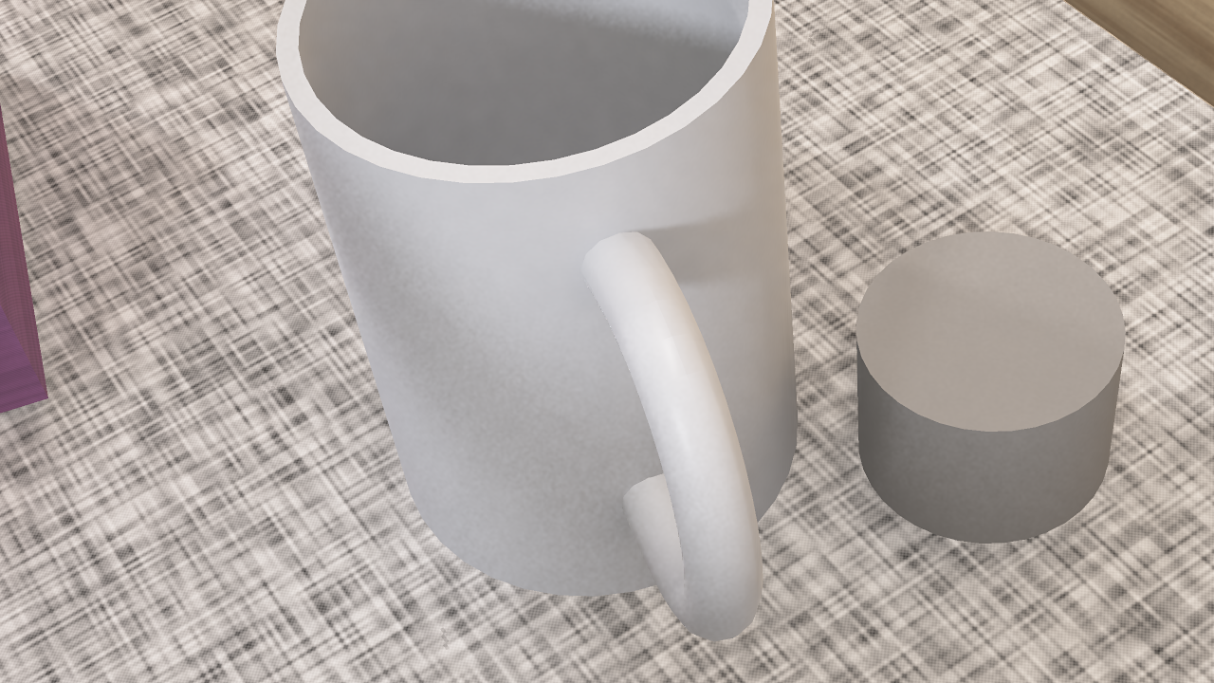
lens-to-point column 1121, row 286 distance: 332 millimetres
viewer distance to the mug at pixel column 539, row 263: 246 millimetres
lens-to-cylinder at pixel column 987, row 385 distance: 286 millimetres
